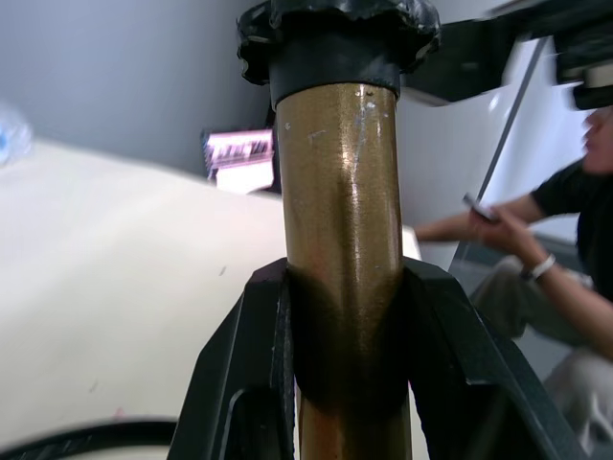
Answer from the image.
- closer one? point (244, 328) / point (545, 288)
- Point (244, 328).
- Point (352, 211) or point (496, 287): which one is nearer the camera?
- Point (352, 211).
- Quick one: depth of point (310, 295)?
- 8.0 centimeters.
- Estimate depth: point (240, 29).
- 7.4 centimeters.
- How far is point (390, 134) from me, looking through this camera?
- 8.0 centimeters.
